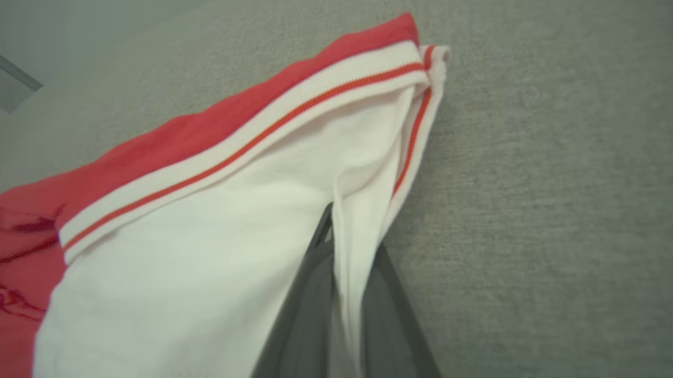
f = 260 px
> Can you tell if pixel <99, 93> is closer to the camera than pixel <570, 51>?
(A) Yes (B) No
B
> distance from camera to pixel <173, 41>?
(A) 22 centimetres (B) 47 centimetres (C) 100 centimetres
A
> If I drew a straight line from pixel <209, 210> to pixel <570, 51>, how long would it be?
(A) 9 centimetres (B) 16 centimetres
B
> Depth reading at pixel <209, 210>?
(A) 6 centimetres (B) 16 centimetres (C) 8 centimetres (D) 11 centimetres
D
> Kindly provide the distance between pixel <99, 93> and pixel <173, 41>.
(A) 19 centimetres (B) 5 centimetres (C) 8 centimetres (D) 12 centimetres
C
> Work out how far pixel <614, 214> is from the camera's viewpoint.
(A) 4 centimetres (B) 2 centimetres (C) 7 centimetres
C
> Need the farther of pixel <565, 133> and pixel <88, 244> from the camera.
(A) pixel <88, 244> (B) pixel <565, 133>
A
